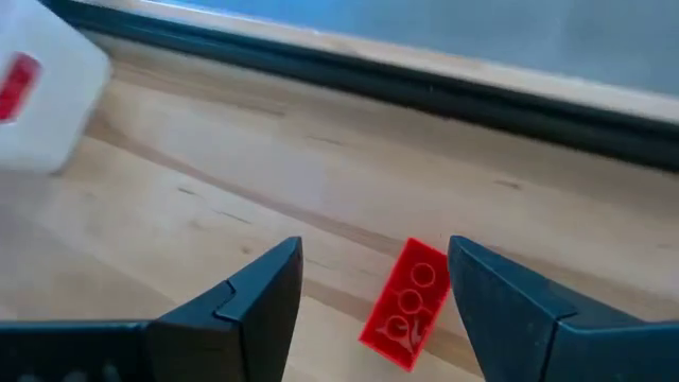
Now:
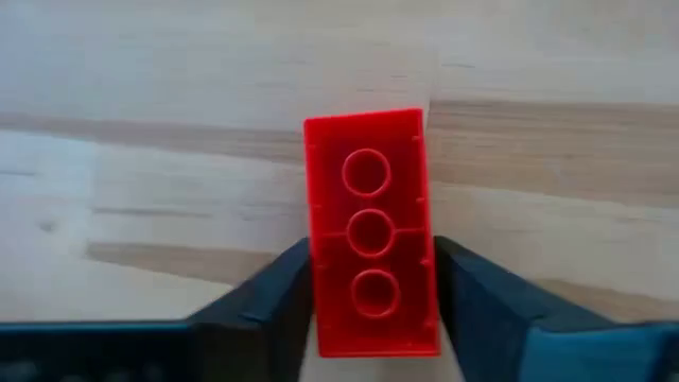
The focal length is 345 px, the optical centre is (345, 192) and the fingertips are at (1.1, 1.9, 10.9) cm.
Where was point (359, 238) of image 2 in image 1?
[406, 299]
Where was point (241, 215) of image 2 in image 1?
[348, 272]
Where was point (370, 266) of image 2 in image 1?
[401, 315]
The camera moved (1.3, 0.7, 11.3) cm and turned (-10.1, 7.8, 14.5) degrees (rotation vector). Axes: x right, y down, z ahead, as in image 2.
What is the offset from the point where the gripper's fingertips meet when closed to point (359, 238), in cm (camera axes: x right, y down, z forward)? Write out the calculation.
Match in image 1: (406, 299)
Lens distortion: small, but there's too little parallax to triangulate reliably
Depth ~ 9.0 cm
Right of the camera = (x - centre x) * depth / focal length = (359 - 345) * 9.0 / 345 = 0.4 cm
Down from the camera = (y - centre y) * depth / focal length = (238 - 192) * 9.0 / 345 = 1.2 cm
Offset = (right, down, depth) - fingertips = (0.4, 1.2, 9.0) - (1.1, 1.9, 10.9) = (-0.7, -0.7, -1.9) cm
Between the fingers? maybe
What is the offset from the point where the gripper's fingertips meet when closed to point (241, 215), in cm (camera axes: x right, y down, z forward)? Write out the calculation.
Match in image 1: (348, 272)
Lens distortion: small
Corrected for the turn = (348, 272) rotated by (10.1, -7.8, -14.5) degrees = (314, 213)
Disparity in x = 314 - 241 = 73 px
Pixels from centre = 314 - 345 = -31 px
Depth = (focal length * move right - pixels from centre * move ahead) / disparity = (345 * 1.3 - (-31) * 11.3) / 73 = (448.5 - (-350.3)) / 73 = 798.8 / 73 = 10.9 cm
Right of the camera = (x - centre x) * depth / focal length = (241 - 345) * 10.9 / 345 = -3.3 cm
Down from the camera = (y - centre y) * depth / focal length = (215 - 192) * 10.9 / 345 = 0.7 cm
Offset = (right, down, depth) - fingertips = (-3.3, 0.7, 10.9) - (1.1, 1.9, 10.9) = (-4.4, -1.2, 0.0) cm
Between the fingers? maybe
